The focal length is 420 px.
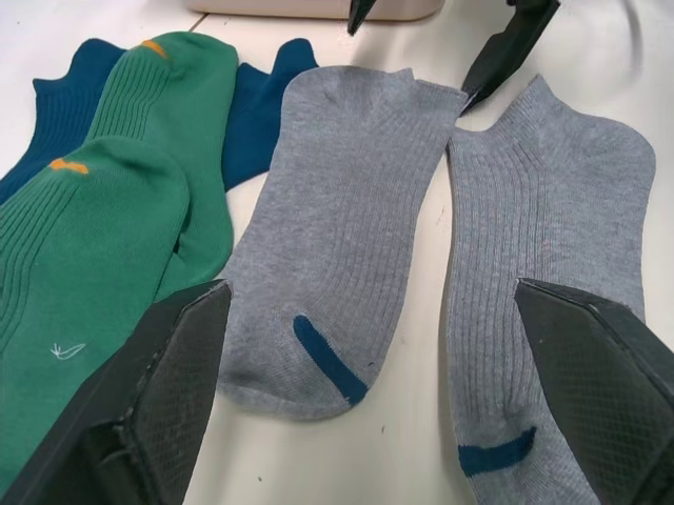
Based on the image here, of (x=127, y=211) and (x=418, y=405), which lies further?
(x=127, y=211)

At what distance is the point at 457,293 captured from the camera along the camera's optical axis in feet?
0.557

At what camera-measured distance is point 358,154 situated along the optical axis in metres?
0.217

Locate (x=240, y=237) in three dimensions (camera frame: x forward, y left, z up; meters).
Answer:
(0.202, 0.047, 0.007)

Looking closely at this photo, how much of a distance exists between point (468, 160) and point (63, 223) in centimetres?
19.8

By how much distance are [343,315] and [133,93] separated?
19.6 cm

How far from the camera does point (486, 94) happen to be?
225mm

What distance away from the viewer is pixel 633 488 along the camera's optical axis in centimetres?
6.3

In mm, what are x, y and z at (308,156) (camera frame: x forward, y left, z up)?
(218, 15, 50)

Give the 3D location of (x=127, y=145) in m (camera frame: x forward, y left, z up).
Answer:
(0.213, 0.108, 0.055)

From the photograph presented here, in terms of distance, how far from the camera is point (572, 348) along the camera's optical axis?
0.079m

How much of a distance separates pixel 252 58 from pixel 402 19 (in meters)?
0.108

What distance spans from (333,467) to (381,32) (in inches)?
10.91

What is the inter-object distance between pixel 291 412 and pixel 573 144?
0.607 ft

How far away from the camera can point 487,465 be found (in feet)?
0.436

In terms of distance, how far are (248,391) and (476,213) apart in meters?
0.126

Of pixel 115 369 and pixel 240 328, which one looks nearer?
pixel 115 369

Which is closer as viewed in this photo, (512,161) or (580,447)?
(580,447)

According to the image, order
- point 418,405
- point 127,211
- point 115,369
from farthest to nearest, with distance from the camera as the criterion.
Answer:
1. point 127,211
2. point 418,405
3. point 115,369

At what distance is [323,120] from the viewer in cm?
23.1

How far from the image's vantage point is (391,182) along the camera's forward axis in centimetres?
20.8

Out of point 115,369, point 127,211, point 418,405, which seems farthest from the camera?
point 127,211

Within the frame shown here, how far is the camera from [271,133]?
0.769ft
